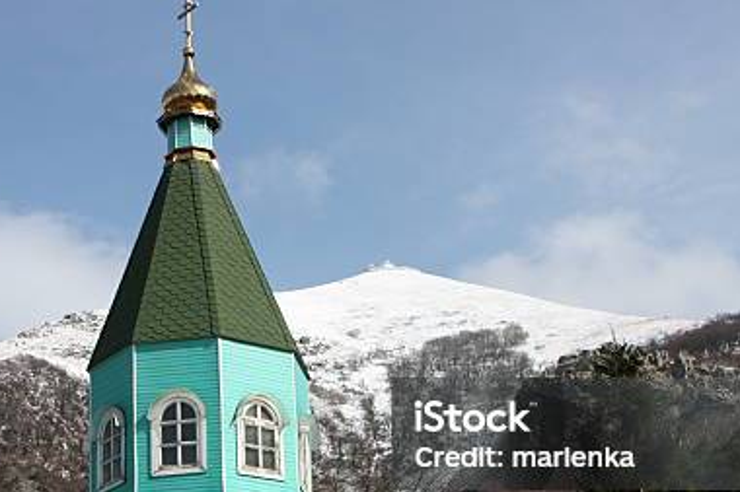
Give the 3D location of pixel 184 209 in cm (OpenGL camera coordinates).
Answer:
(-295, 59, -2653)

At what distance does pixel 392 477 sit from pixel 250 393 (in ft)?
77.2

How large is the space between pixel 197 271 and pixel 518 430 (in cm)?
772

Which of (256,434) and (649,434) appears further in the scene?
(649,434)

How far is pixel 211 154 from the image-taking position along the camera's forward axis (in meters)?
27.4

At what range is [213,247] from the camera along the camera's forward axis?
1021 inches

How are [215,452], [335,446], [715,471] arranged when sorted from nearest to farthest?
[215,452] < [715,471] < [335,446]

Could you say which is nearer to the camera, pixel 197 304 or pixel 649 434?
pixel 197 304

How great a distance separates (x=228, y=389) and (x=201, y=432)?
0.79m

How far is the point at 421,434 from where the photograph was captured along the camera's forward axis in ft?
105

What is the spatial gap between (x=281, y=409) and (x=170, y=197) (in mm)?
4355

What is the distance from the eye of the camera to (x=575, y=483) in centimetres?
3562

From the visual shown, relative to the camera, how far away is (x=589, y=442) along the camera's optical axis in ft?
112

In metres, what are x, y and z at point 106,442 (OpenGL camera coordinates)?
(-3.89, -2.90, -24.53)

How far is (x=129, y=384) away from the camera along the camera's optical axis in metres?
24.3

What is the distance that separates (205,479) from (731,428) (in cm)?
1622

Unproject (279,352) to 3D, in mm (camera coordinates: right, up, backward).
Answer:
(-1357, -1606, -25080)

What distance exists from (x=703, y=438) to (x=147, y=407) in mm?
15179

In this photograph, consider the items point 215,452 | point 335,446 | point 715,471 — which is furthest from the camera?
point 335,446

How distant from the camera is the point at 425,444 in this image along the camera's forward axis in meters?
32.8

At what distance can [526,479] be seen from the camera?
35697 millimetres

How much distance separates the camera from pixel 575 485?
35.8 m

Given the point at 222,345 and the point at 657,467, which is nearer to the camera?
the point at 222,345
